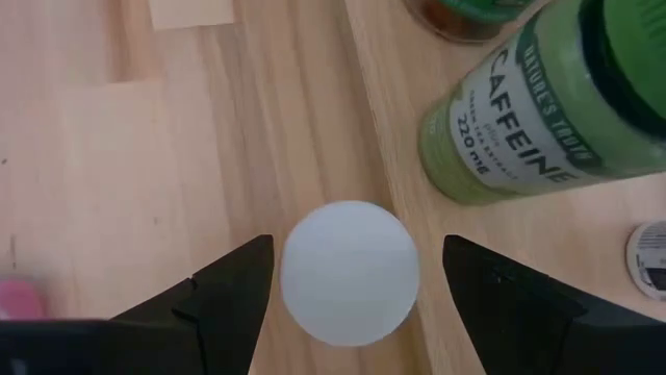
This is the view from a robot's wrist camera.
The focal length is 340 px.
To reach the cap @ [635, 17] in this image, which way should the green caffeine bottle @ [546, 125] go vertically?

up

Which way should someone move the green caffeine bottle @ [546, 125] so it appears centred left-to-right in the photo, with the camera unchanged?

left

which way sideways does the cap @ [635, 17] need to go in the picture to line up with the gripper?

left

